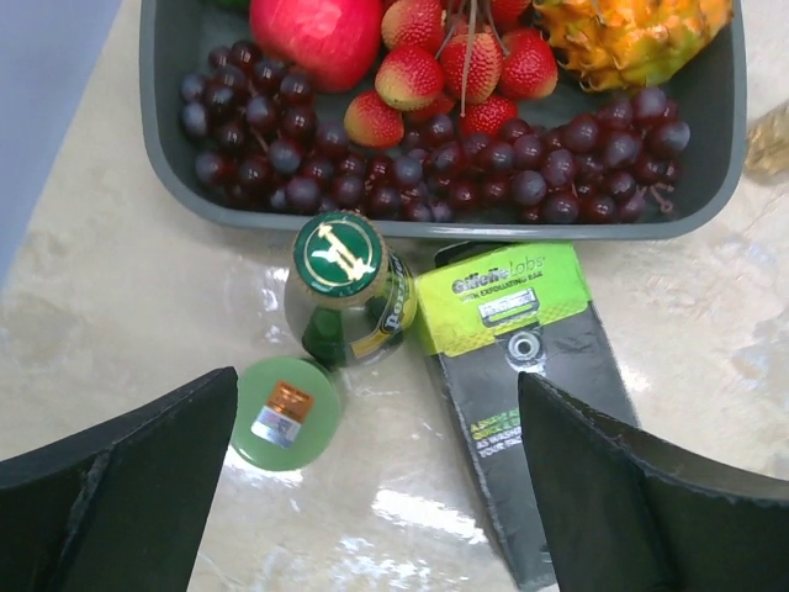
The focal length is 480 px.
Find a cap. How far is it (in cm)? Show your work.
Position in the image: (340, 258)
Opposite edges: (310, 221), (370, 295)
Apparent span = √((370 - 310)² + (295 - 221)²) = 95 px
Real span ≈ 2.7 cm
Distance from the camera = focal length · real span / apparent span = 480 · 2.7 / 95 = 13.6 cm
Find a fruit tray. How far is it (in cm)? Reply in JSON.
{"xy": [179, 30], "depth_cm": 29.2}
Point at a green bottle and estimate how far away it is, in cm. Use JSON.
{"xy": [349, 289], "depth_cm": 13.4}
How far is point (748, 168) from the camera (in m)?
0.343
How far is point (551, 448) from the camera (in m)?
0.115
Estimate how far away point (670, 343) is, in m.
0.331
